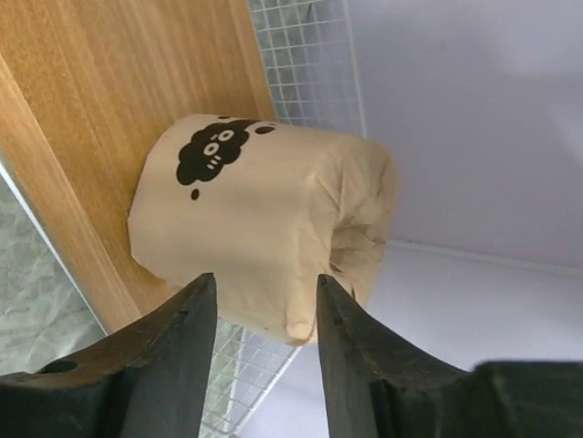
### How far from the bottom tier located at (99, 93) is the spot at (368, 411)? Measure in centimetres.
Around 22.0cm.

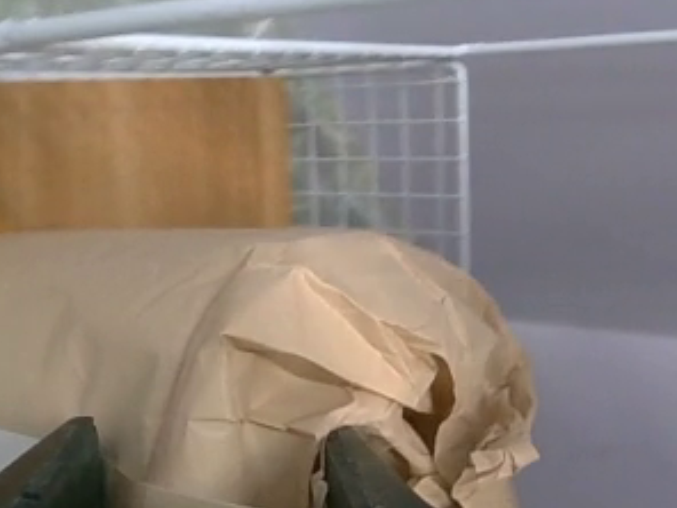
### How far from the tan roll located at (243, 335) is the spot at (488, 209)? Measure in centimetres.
Around 30.9cm.

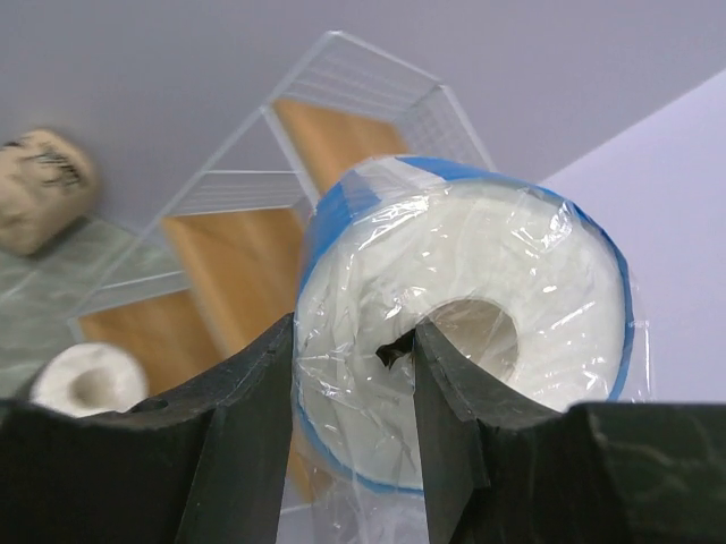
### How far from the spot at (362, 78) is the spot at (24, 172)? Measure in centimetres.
Around 39.6cm.

